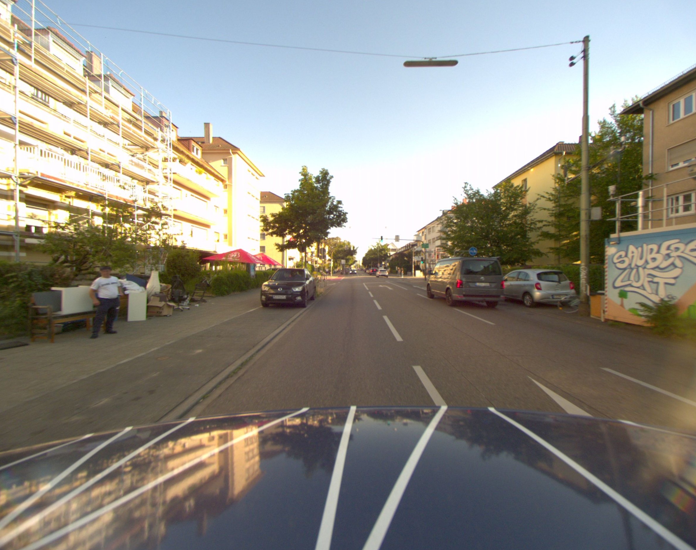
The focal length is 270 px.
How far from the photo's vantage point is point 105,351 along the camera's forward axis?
18.0 ft

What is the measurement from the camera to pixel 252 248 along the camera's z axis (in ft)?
112

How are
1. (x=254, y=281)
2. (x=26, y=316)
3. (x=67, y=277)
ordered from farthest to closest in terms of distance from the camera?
(x=254, y=281) > (x=67, y=277) > (x=26, y=316)

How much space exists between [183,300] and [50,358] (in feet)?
18.1

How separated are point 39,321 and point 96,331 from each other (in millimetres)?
882

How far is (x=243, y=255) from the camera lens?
21.5 meters

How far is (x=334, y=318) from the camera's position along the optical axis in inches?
363

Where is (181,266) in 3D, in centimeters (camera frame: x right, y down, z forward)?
(-869, -45, 1382)

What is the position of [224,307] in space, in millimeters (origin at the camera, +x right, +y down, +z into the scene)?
(-5234, 1339, 11149)

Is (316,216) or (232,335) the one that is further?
(316,216)

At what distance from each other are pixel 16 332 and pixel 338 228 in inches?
500

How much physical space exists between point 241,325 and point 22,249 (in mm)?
10042

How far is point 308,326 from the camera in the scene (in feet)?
26.5

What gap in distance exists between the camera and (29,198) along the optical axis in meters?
10.7

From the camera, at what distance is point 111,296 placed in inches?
241

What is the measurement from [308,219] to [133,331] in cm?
958

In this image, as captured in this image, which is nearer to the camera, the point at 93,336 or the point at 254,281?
the point at 93,336

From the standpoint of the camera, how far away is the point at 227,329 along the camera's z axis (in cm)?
740

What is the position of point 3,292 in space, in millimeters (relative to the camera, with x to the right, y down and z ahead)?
(-7779, 393, 6093)

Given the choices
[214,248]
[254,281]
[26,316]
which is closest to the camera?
[26,316]

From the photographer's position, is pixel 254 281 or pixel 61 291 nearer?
pixel 61 291

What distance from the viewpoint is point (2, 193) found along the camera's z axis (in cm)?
1001

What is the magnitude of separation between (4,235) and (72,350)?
7.36 meters
